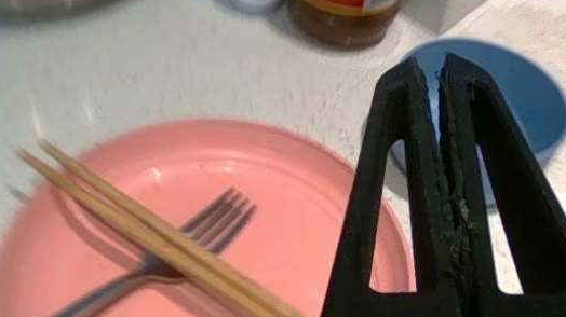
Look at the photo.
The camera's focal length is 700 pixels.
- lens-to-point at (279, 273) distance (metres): 0.378
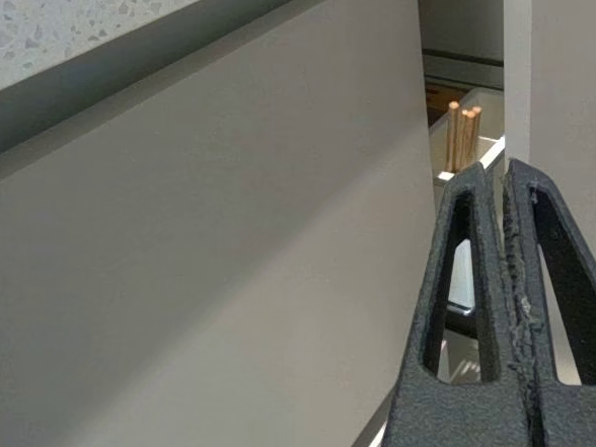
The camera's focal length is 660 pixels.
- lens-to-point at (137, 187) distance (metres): 0.299
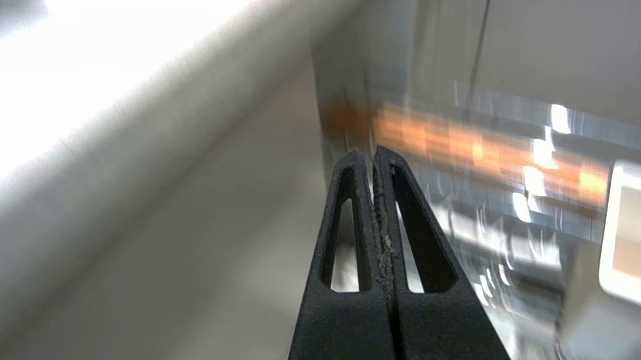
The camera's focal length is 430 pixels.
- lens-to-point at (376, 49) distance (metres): 0.617
